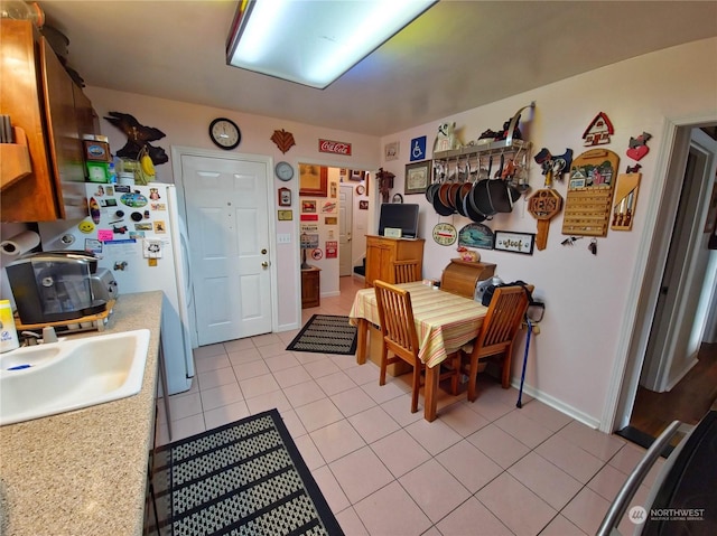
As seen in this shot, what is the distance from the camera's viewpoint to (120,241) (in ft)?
6.75

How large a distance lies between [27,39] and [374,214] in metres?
3.31

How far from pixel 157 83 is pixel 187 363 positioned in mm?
2236

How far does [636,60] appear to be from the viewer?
177cm

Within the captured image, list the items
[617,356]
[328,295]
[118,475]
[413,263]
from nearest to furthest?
[118,475], [617,356], [413,263], [328,295]

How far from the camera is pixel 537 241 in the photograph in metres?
2.33

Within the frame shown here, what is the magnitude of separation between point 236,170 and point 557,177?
2.88 meters

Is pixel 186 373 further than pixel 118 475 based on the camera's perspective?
Yes

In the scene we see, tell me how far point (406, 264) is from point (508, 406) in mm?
1588

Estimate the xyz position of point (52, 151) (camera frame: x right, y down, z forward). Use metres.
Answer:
(-1.31, -0.50, 1.27)

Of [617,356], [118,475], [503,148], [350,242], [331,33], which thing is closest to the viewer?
[118,475]

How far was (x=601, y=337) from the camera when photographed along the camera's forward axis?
80.8 inches

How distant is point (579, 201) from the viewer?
6.80 feet

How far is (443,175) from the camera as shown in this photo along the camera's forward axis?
9.93 feet

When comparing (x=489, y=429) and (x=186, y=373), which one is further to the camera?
(x=186, y=373)

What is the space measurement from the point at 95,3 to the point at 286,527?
2.64 metres

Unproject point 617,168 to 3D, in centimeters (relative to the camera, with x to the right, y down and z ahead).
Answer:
(165, -63, 190)

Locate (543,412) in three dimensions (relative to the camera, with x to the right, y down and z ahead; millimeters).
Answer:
(1411, 1100, 2268)

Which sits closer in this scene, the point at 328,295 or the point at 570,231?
the point at 570,231

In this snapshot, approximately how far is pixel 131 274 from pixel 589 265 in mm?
3216

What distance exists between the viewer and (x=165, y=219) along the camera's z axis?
2.19 m

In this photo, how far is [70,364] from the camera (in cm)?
120

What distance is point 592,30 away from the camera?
1536 mm
